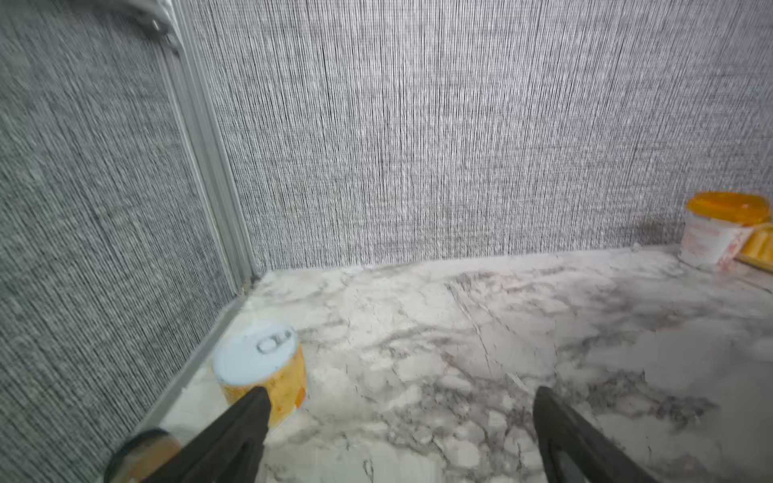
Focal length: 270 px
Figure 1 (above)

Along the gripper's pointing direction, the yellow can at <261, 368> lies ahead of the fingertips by 10 cm.
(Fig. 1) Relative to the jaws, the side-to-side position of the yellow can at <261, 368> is 12 cm to the left.
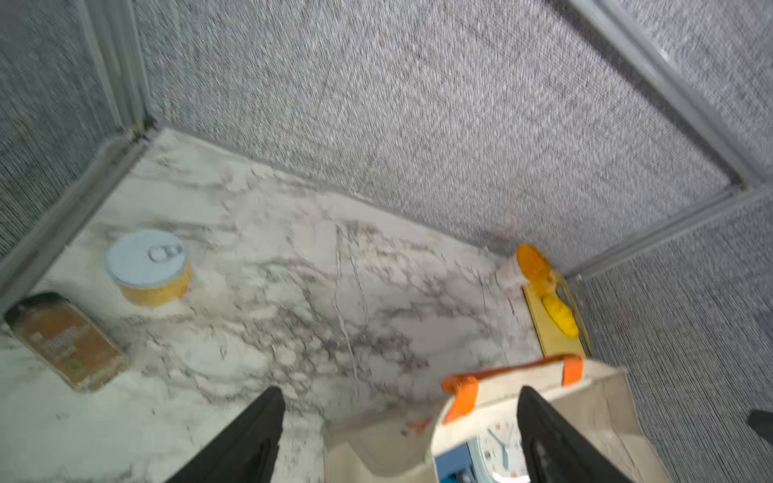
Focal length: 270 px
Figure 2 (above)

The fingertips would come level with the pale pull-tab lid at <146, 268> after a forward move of 21 cm.
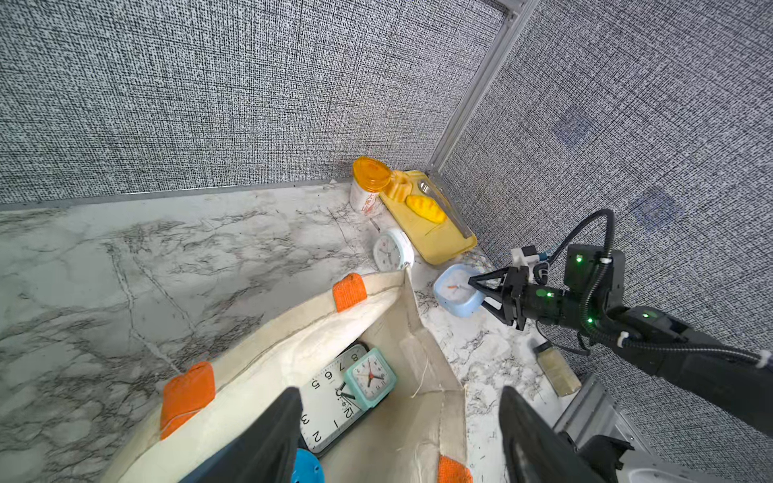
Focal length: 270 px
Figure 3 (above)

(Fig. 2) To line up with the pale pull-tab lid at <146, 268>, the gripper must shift left.
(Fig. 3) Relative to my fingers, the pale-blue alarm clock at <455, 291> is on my right.
